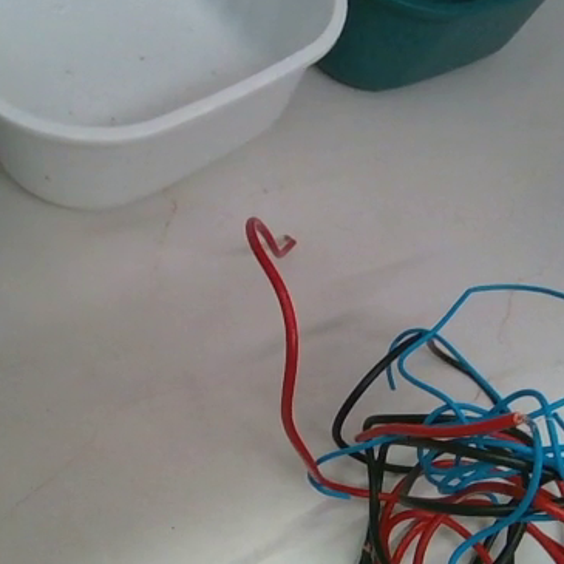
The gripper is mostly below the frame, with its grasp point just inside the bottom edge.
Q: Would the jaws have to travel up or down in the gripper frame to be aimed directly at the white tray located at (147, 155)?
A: Move the gripper up.
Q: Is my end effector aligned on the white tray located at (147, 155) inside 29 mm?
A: No.
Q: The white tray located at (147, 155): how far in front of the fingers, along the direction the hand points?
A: Looks like 154 mm.
